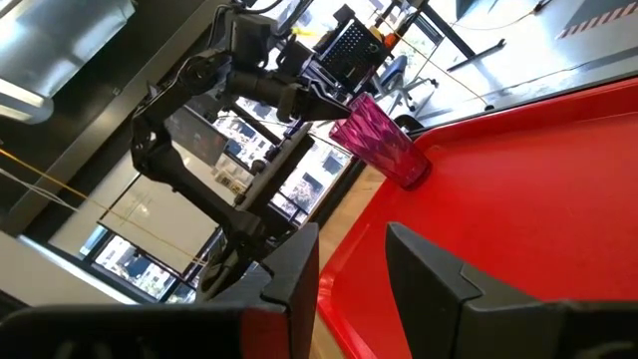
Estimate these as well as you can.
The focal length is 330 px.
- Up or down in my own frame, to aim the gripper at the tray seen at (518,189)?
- Down.
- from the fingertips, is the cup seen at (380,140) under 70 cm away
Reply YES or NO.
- YES
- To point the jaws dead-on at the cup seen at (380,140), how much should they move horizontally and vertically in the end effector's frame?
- 71 mm to the right, 58 mm down.
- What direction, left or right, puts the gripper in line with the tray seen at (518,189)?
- right
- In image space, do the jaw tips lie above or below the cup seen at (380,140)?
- Below.
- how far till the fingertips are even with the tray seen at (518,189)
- Approximately 217 mm.
